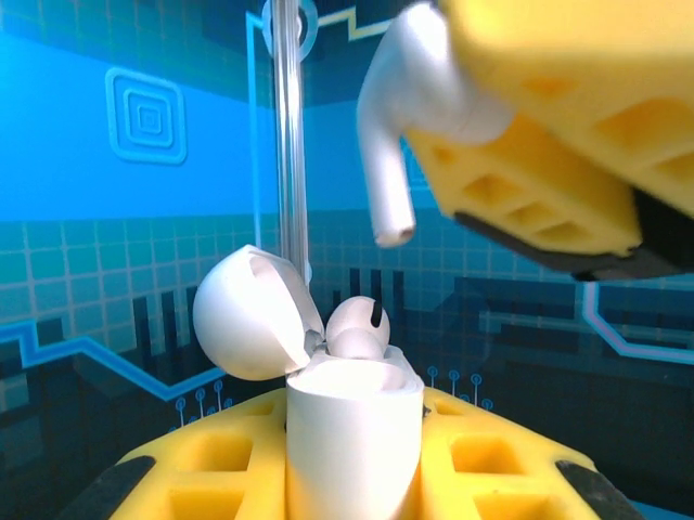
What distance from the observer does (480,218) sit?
9.0 cm

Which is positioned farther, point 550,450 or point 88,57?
point 88,57

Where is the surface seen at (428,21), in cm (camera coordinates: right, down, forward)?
(1.0, -3.0, 5.3)

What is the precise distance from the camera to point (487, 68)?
0.053m

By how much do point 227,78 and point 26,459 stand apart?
0.579 metres

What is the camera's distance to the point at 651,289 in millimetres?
546

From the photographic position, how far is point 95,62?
504 mm

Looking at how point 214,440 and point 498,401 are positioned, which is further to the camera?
point 498,401

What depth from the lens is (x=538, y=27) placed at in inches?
1.94

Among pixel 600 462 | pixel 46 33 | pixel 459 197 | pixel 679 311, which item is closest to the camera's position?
pixel 459 197

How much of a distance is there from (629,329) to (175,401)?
0.644 metres

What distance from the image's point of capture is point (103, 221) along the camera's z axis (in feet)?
1.703

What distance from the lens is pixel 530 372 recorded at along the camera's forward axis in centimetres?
63.4

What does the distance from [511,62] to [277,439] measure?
0.061 m

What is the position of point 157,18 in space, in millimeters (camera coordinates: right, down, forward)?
(-259, -329, 571)

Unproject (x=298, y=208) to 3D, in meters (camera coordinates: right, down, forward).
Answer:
(-0.090, -0.095, 0.793)

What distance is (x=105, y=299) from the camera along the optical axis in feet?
1.716

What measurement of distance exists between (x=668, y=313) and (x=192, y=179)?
0.681 meters

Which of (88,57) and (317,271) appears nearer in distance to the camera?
(88,57)

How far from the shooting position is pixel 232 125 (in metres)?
0.694

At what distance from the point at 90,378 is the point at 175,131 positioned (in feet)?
1.142

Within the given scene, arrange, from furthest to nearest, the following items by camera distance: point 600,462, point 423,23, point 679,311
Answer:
point 600,462 → point 679,311 → point 423,23

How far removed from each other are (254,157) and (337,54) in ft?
0.763
